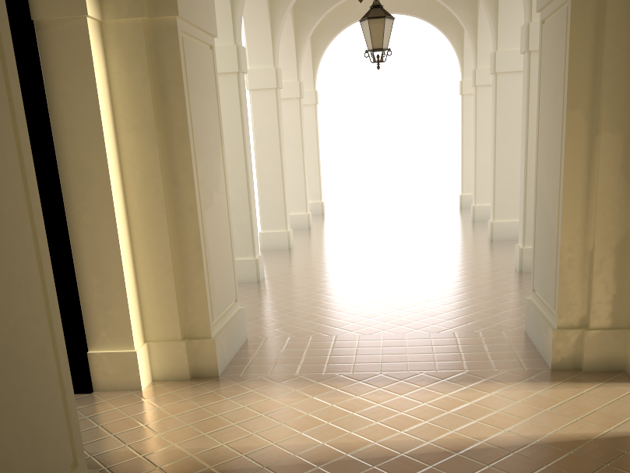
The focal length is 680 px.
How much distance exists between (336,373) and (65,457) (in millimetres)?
3615

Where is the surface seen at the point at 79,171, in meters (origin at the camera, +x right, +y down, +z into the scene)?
(-2.26, -0.60, 6.77)

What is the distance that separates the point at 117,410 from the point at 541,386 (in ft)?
13.5

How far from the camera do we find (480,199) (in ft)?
63.7

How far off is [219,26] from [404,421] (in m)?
8.32

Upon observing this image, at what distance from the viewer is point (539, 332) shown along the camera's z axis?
7.46 metres

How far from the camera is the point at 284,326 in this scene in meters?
9.21

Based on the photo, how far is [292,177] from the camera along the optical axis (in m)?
19.9

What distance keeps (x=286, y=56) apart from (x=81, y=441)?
16416mm

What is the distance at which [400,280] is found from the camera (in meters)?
11.9

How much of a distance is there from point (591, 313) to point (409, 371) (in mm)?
1901

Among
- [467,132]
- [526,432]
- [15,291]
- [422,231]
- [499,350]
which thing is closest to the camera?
[15,291]

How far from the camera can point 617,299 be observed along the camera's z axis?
664cm

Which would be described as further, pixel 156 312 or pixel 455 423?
pixel 156 312

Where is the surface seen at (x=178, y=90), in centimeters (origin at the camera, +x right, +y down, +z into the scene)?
(-132, -138, 696)

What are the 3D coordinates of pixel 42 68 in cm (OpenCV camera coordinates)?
(-251, -151, 667)

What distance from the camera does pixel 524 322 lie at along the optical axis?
8672 mm

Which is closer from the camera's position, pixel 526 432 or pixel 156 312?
pixel 526 432

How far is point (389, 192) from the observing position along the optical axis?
104 feet

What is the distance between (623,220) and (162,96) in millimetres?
4587

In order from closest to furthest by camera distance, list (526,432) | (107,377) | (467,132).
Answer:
(526,432), (107,377), (467,132)

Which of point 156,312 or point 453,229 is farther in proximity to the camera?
point 453,229

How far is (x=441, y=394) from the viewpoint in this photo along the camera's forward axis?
6.34 metres
